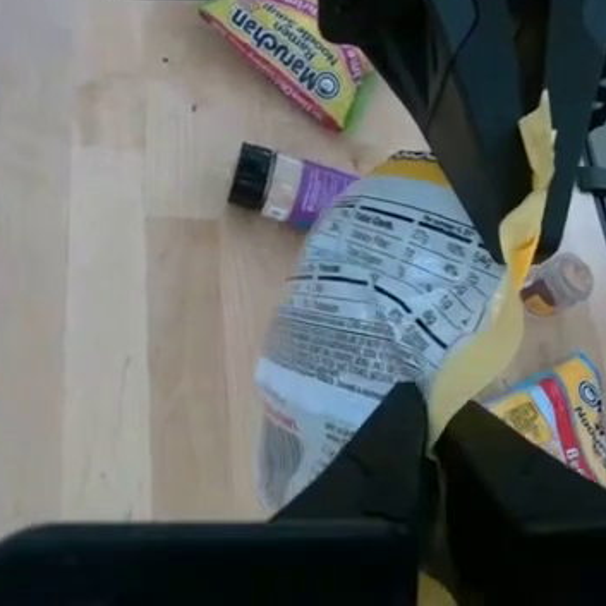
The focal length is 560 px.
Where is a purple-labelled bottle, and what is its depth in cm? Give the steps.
Location: (285, 186)
Endpoints: (281, 220), (300, 159)
Apparent size = sqrt((300 - 281)^2 + (220 - 159)^2) = 64 px
Physical size ≈ 4.3 cm
Distance from the camera = focal length * physical size / apparent size = 560 * 4.3 / 64 = 37.6 cm
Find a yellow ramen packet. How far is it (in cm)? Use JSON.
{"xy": [263, 16], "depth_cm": 42.0}
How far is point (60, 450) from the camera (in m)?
0.311
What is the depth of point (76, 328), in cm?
33.5
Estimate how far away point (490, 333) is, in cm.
10.4
